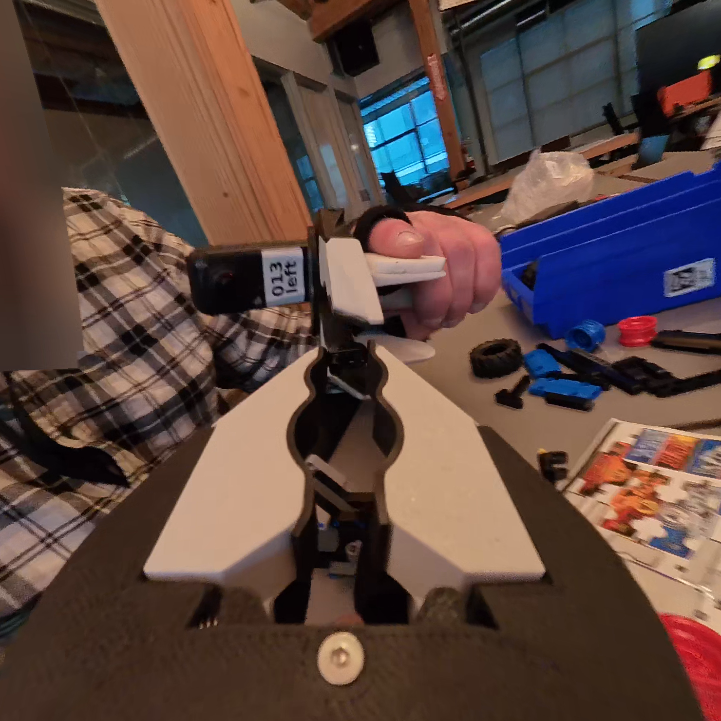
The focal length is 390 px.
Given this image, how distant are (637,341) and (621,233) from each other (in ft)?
0.353

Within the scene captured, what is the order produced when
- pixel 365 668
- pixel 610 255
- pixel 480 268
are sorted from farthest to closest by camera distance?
pixel 610 255
pixel 480 268
pixel 365 668

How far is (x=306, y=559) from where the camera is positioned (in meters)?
0.072

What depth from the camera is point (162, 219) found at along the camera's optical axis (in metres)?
3.255

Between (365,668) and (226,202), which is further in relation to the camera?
(226,202)

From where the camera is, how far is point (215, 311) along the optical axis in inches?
10.30

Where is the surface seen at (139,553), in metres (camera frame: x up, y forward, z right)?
(-0.032, 0.062, -0.037)

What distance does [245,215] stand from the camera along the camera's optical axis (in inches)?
31.54

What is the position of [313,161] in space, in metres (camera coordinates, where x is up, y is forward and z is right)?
(2.204, 4.530, -0.552)

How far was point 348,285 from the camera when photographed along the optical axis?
0.525 ft

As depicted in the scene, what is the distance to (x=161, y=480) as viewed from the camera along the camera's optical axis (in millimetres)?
76

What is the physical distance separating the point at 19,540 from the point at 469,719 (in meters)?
0.317

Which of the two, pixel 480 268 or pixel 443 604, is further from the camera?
pixel 480 268

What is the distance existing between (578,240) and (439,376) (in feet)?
1.033

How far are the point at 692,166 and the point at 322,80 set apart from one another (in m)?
5.022

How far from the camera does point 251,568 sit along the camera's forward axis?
62mm

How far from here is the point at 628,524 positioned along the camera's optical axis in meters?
0.226

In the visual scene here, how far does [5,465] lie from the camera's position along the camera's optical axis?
25.7cm

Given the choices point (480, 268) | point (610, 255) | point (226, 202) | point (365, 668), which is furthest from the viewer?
point (226, 202)

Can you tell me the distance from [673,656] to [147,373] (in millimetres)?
392

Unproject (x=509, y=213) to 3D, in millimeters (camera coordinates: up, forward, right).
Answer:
(350, 993, 355)

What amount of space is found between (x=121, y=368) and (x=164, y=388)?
4.0 centimetres

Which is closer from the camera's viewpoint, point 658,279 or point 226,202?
point 658,279
